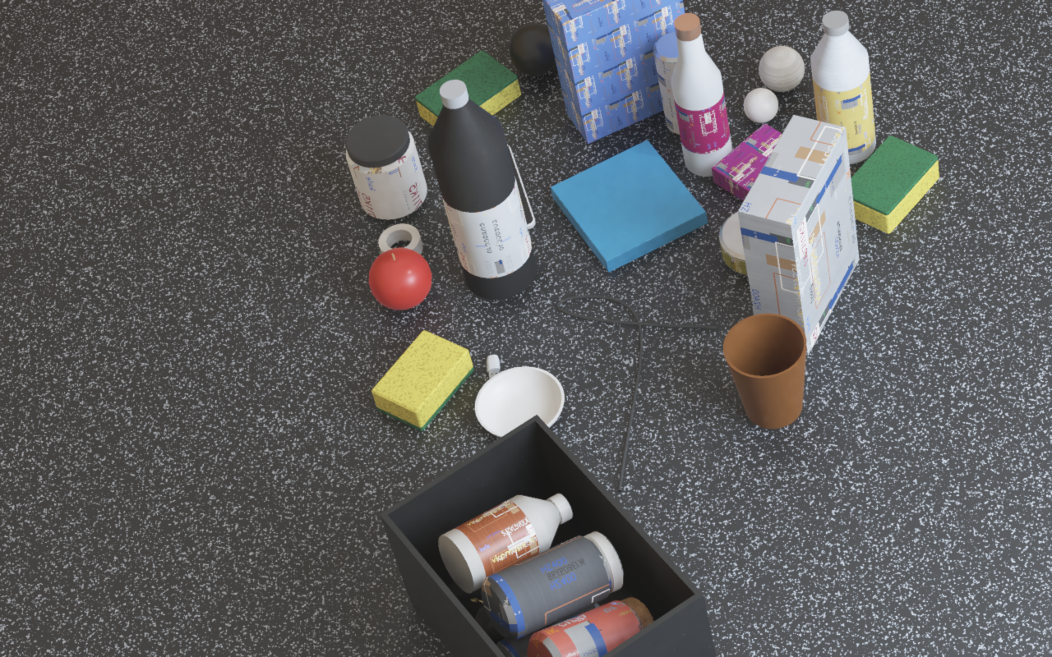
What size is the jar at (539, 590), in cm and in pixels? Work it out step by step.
Actual size ≈ 14.6 cm
Endpoints: (487, 614), (616, 555)
Apparent size = √((616 − 487)² + (614 − 555)²) = 142 px
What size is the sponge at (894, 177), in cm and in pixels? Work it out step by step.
Actual size ≈ 11.5 cm
Endpoints: (858, 219), (920, 148)
Apparent size = √((920 − 858)² + (219 − 148)²) = 94 px
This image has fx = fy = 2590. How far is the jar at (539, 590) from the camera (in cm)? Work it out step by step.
Distance from the camera = focal length × actual size / apparent size = 2590 × 14.6 / 142 = 266.3 cm
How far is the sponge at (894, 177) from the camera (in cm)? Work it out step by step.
Distance from the camera = focal length × actual size / apparent size = 2590 × 11.5 / 94 = 316.9 cm
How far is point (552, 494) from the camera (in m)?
2.835
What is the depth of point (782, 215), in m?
2.791
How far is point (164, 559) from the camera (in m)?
2.916
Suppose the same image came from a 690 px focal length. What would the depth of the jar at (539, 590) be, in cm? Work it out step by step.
Distance from the camera = focal length × actual size / apparent size = 690 × 14.6 / 142 = 70.9 cm
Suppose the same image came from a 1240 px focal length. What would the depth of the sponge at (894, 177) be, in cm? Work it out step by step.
Distance from the camera = focal length × actual size / apparent size = 1240 × 11.5 / 94 = 151.7 cm
